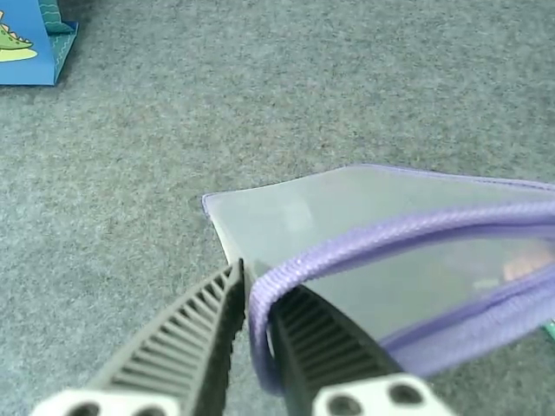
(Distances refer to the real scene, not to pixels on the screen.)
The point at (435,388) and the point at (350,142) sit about 191 millimeters from each other.
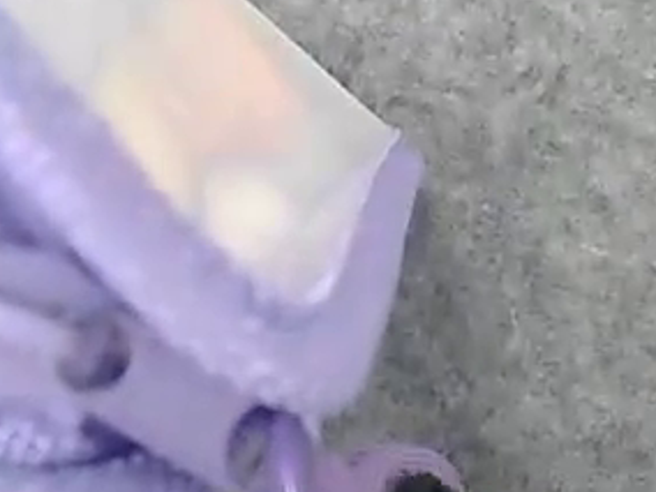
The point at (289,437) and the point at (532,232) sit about 153 millimeters from each other.
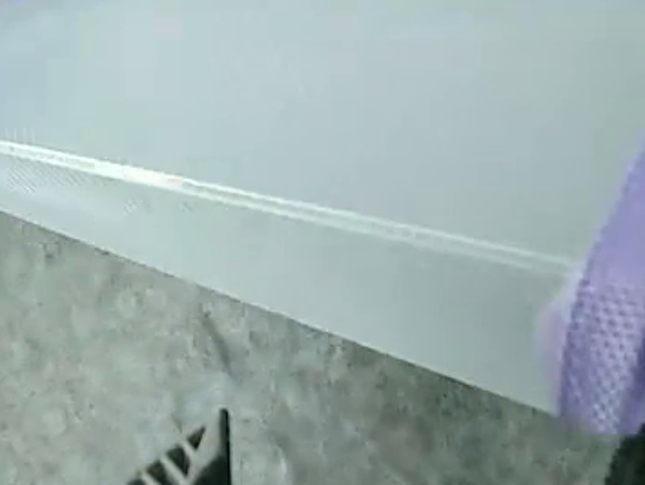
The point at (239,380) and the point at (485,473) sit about 67 millimeters from each other.
